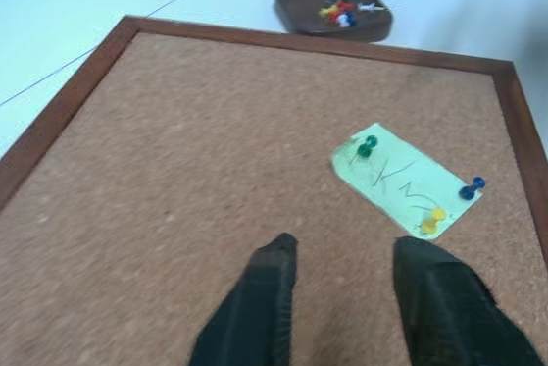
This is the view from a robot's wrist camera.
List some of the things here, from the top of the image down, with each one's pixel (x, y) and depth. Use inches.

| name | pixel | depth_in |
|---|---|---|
| white push pin | [342, 20] | 12.0 |
| green push pin | [365, 149] | 8.4 |
| light green paper note | [398, 178] | 8.2 |
| blue push pin | [468, 192] | 7.8 |
| yellow push pin | [429, 225] | 7.4 |

